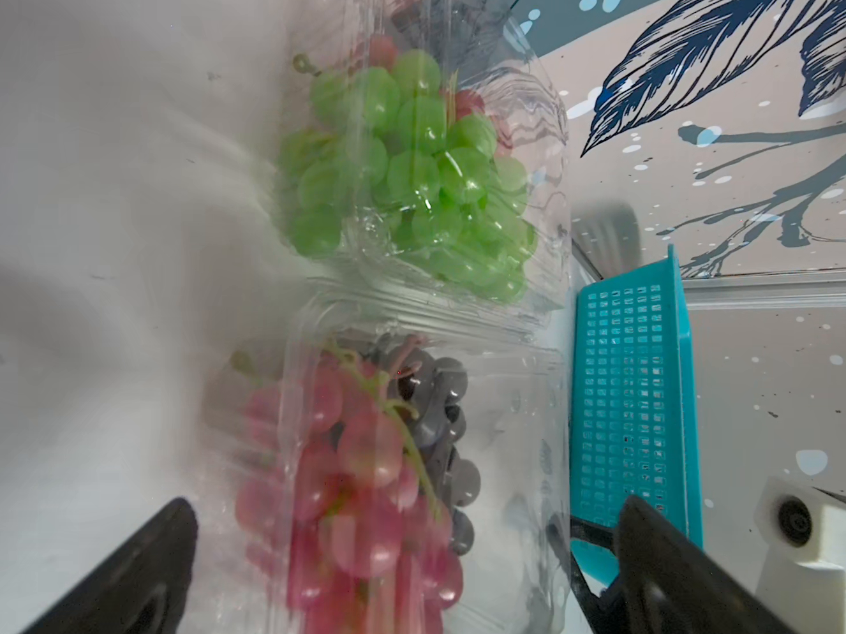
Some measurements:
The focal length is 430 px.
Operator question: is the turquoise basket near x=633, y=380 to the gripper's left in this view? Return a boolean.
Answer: false
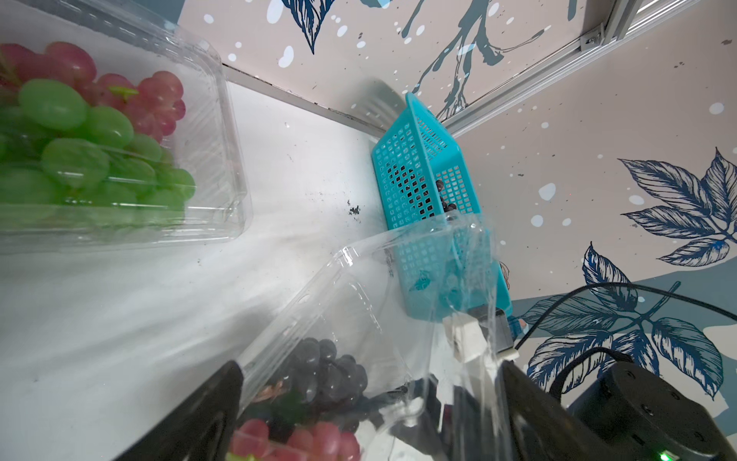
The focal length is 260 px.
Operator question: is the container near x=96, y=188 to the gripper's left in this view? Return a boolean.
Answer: true
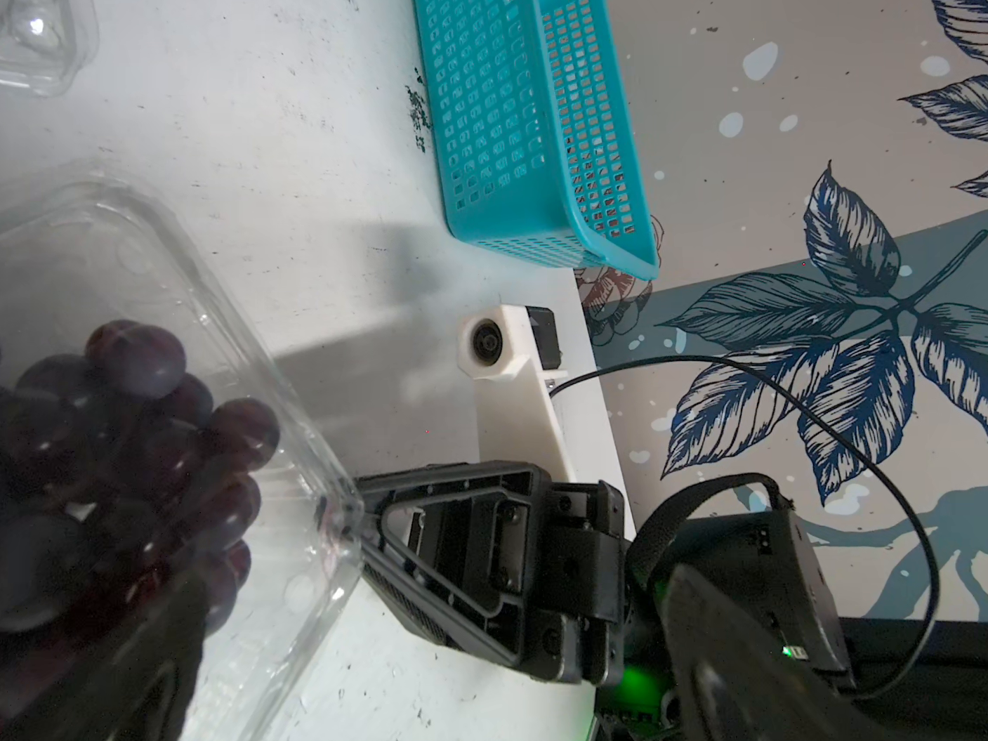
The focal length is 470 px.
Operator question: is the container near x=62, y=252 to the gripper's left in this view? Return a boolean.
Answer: true
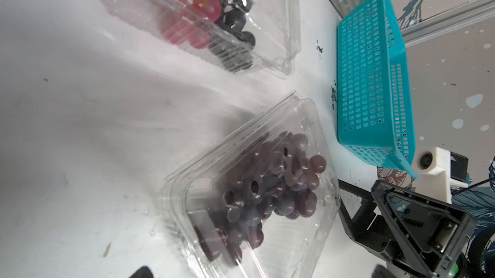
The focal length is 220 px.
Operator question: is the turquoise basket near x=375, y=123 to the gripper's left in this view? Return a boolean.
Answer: false
